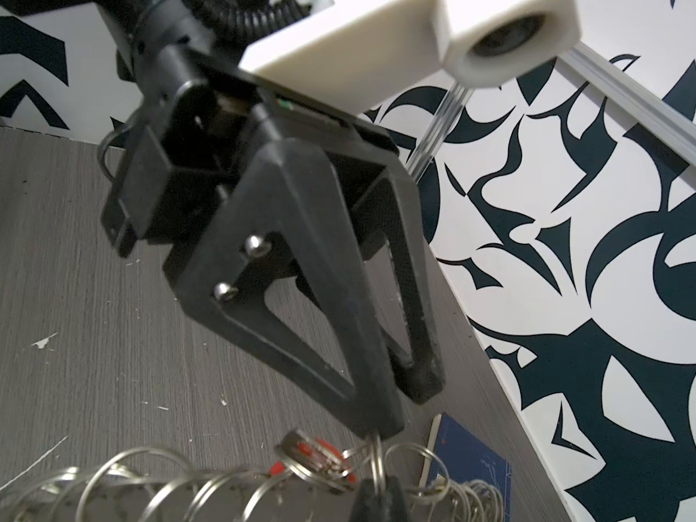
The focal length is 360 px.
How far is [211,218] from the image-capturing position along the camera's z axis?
120mm

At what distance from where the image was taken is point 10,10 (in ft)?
0.491

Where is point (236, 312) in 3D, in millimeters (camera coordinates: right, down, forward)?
(-37, 16, 124)

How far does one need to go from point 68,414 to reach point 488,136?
0.733 metres

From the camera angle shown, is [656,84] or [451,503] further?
[656,84]

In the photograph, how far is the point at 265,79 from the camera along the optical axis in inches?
4.66

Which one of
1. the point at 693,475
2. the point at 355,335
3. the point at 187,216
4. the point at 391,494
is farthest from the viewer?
the point at 693,475

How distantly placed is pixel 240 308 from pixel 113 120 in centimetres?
64.8

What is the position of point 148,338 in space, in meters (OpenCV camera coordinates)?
(-0.220, 0.083, 0.425)

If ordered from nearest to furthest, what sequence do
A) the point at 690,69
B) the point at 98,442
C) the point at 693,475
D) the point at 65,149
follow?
the point at 98,442
the point at 693,475
the point at 690,69
the point at 65,149

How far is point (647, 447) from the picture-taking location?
0.435 meters

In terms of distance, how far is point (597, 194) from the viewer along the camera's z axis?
20.56 inches

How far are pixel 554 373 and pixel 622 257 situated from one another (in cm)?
19.8

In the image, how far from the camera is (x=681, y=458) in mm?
404

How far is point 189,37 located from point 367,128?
6.8 cm

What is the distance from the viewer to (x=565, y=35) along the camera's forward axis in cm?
10.3

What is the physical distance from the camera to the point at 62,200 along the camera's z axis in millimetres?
503

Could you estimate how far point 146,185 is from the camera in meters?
0.113

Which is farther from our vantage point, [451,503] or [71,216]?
[71,216]

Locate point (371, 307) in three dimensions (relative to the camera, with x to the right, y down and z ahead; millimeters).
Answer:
(7, 13, 105)

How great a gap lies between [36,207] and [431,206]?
670 mm

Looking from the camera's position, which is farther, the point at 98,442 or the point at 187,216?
the point at 98,442
